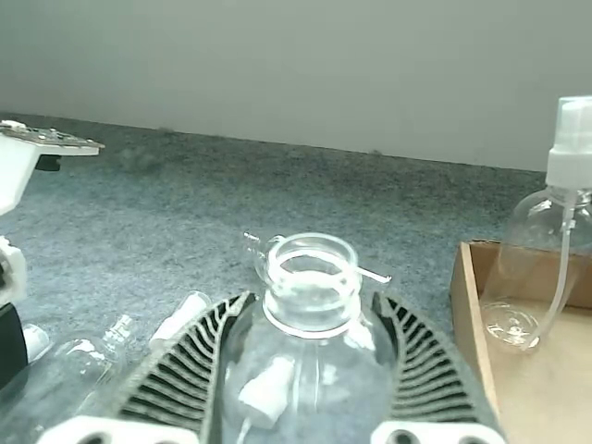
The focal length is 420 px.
Between the spot at pixel x=183, y=296 and the spot at pixel x=534, y=427, what's the distance? Measure in centimetres. Digits only.
21.9

Determine the additional camera distance of the spot at pixel x=534, y=427 over the uncapped bottle located at x=310, y=306. Measure in centimetres. Digits only.
10.2

What distance separates the spot at pixel x=347, y=116 from the camera? Measure in centimetres. Digits only.
44.7

Find the real distance, not the image one, between the uncapped bottle located at x=310, y=306 and the spot at pixel x=258, y=195. Measure in centimetres. Digits only.
28.6

In this picture, how far from the camera is the spot at pixel x=183, y=296? Measure in centimetres. Digits only.
28.4

What distance is the spot at pixel x=434, y=144 from the camera at? Measure in centimetres. Digits only.
44.5

Work out how far the spot at pixel x=385, y=85 is from the camera's viewpoint. Measure in centimetres. Digits only.
42.1

Distance from the spot at pixel x=347, y=116 to the spot at pixel x=324, y=158? Measure in centimetres. Digits only.
5.1

